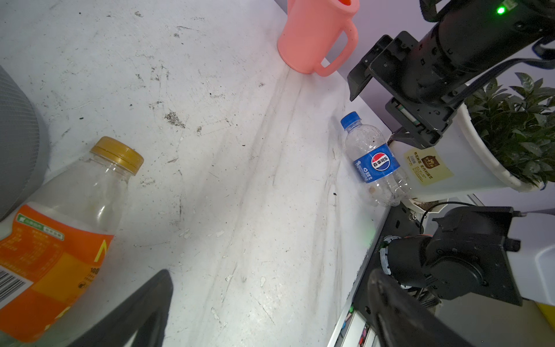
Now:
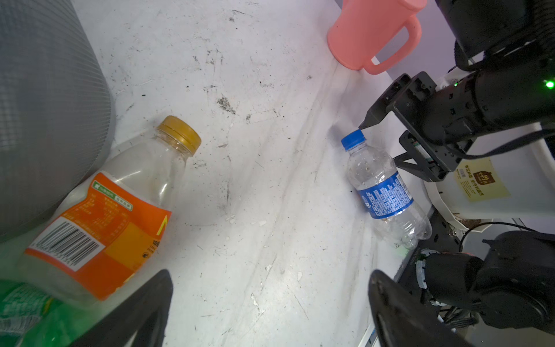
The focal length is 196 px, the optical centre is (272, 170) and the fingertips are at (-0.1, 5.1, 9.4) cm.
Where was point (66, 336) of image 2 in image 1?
out of view
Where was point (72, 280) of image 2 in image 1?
out of view
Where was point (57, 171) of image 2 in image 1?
out of view
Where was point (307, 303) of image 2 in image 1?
[272, 308]
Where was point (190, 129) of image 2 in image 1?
[127, 148]
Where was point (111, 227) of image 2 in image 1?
[41, 261]
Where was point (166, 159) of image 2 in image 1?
[104, 182]
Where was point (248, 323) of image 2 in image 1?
[209, 338]
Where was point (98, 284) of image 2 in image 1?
[23, 324]
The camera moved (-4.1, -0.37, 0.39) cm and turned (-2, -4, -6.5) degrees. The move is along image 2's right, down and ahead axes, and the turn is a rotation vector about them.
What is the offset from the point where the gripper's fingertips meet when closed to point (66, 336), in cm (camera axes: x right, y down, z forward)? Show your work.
In image 1: out of view, so can't triangulate
Depth by eye ~ 12.8 cm
Right of the camera ~ -13.5 cm
Down from the camera ~ 10.2 cm
From the fingertips = (right, down, depth) - fingertips = (-13.5, 10.2, 12.8) - (-0.1, 5.1, 9.4) = (-13.4, 5.1, 3.4) cm
Between the fingers? no
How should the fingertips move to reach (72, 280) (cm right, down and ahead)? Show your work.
In image 1: out of view, so can't triangulate
Depth by eye ~ 13.0 cm
Right of the camera ~ -13.3 cm
Down from the camera ~ 6.9 cm
From the fingertips = (right, down, depth) - fingertips = (-13.3, 6.9, 13.0) - (-0.1, 5.1, 9.4) = (-13.2, 1.8, 3.6) cm
Between the fingers? no
